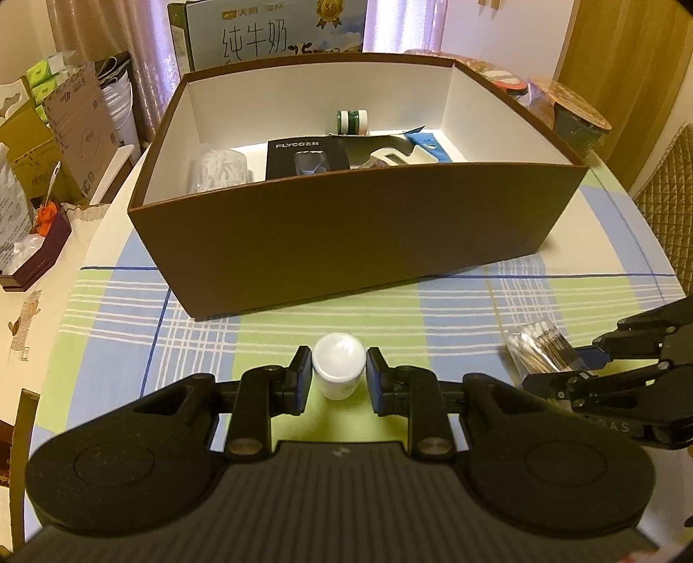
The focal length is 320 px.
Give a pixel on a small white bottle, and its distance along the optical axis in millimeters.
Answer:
(338, 365), 147 millimeters

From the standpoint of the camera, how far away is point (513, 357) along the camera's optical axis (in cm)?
20.7

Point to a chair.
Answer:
(662, 190)

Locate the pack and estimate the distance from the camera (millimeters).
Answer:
(539, 346), 190 millimeters

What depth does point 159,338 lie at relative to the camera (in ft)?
0.750

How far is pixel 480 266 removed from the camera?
0.285m

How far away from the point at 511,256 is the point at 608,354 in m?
0.138

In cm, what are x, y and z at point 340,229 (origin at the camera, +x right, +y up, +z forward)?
(0.0, 2.8, 19.7)

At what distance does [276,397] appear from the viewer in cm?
9.7

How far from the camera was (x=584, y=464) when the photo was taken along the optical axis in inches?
1.67

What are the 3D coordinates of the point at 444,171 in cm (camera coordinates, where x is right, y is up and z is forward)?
(6.1, 6.1, 17.6)

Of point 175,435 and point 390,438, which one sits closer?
point 175,435

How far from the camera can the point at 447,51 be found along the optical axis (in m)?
1.028

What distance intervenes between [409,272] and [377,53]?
26.7 cm

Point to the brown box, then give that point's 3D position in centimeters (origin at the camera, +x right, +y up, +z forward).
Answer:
(355,242), at (1.0, 2.2, 21.0)

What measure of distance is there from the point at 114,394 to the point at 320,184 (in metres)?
0.220

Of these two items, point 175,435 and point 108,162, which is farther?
point 108,162

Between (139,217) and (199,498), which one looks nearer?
(199,498)

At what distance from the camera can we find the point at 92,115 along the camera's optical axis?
0.774 meters

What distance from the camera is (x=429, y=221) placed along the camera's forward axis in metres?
0.211

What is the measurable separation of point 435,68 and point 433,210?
0.889 ft

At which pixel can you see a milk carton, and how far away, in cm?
[269, 34], 32.3 cm

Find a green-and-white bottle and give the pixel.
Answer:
(352, 121)
